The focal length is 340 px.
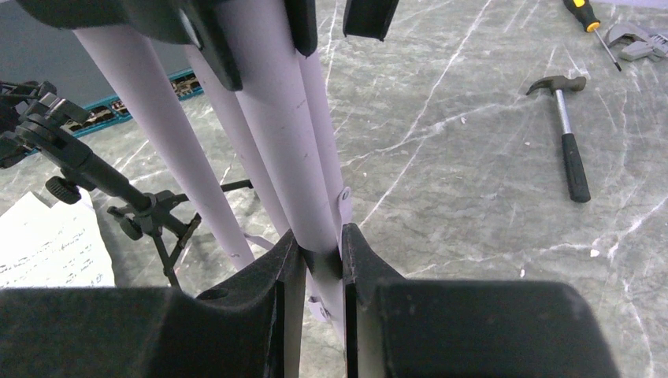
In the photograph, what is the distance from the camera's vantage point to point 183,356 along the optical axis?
38 mm

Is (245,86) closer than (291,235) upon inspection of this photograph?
Yes

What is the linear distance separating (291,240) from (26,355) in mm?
88

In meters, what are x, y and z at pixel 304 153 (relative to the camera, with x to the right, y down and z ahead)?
(-0.009, -0.009, 0.089)

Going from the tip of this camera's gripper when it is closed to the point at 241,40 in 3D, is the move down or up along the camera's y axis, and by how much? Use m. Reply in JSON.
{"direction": "up", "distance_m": 0.047}

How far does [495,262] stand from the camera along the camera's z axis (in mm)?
336

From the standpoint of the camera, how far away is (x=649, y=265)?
323mm

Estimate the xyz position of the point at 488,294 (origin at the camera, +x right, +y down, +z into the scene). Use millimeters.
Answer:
(14, 10, 33)

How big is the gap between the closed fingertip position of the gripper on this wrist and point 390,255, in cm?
21.3

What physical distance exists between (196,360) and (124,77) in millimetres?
76

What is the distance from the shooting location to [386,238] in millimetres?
357

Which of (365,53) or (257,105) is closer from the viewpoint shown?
(257,105)

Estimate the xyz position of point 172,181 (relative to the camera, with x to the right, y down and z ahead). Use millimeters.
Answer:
(-203, -7, 411)

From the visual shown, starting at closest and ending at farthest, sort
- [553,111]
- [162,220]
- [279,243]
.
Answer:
[279,243] < [162,220] < [553,111]

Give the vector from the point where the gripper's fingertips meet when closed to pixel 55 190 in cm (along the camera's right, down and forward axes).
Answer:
(-18.5, -1.7, 7.8)

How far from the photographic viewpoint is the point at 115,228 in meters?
0.388

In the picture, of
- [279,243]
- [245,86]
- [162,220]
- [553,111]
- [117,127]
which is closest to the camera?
[245,86]

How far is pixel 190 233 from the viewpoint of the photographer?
358 millimetres

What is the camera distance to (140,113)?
0.310ft

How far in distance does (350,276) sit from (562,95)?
433 millimetres

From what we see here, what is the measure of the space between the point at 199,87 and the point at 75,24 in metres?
0.432

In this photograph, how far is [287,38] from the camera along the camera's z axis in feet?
0.230

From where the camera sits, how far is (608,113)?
1.321 ft

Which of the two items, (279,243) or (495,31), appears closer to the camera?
(279,243)

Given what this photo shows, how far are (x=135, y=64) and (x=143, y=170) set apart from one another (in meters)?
0.388

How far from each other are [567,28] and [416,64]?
218 mm

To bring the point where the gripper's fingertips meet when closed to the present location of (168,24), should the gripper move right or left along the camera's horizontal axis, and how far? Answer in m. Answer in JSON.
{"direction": "left", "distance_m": 0.026}
